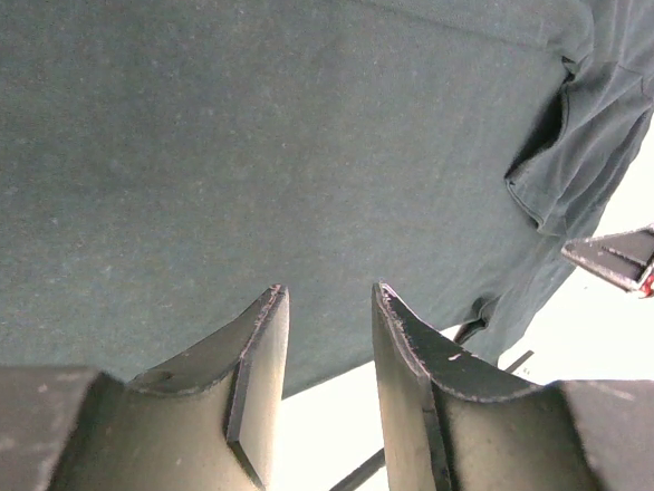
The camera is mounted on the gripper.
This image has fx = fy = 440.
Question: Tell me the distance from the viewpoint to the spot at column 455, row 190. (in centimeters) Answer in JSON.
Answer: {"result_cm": 32.3}

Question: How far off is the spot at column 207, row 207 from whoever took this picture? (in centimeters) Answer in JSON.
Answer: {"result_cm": 19.4}

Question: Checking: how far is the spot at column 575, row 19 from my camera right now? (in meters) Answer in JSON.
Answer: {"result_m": 0.308}

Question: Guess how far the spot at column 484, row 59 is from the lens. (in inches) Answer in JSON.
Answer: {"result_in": 10.8}

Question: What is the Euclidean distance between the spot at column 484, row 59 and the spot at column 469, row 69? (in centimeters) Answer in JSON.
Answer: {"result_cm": 1.6}

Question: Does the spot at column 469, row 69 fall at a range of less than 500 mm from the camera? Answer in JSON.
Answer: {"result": true}

